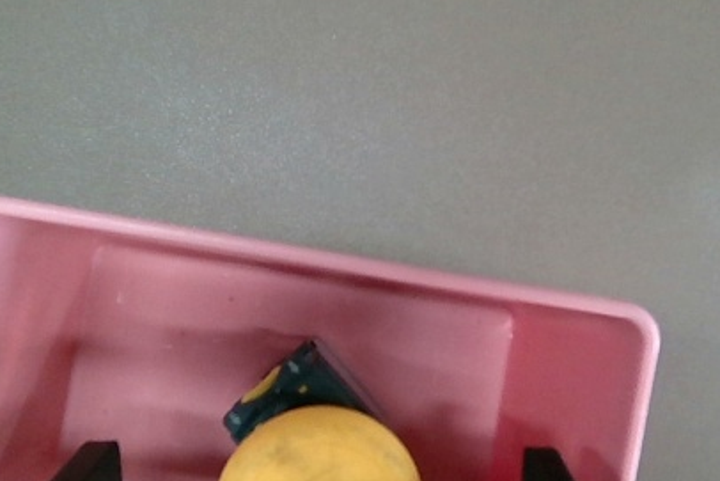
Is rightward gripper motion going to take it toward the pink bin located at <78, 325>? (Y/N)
N
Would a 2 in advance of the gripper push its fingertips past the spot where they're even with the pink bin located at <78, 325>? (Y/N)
Y
